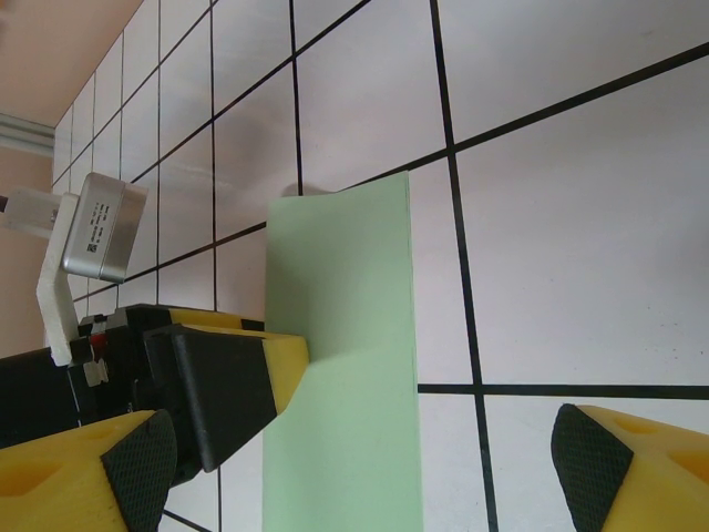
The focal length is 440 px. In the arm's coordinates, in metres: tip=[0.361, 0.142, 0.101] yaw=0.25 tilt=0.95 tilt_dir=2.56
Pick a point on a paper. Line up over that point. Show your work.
Paper: at (343, 449)
Spot straight below the gripper: (533, 395)
Offset right in the picture ≈ -0.098 m
Offset up in the picture ≈ -0.031 m
Picture right, in the arm's axes = (cos(yaw), sin(yaw)) = (cos(0.25), sin(0.25)) = (0.969, 0.247)
Picture up, in the arm's axes = (-sin(yaw), cos(yaw)) = (-0.247, 0.969)
Move = offset right · picture right + offset up · picture up = -0.098 · (0.969, 0.247) + (-0.031) · (-0.247, 0.969) = (-0.087, -0.054) m
New position = tip + move = (0.361, 0.142) + (-0.087, -0.054) = (0.274, 0.088) m
Length of the move = √((-0.087)² + (-0.054)²) = 0.102 m
Lined up already (within 0.02 m)? 0.102 ≥ 0.02, so no
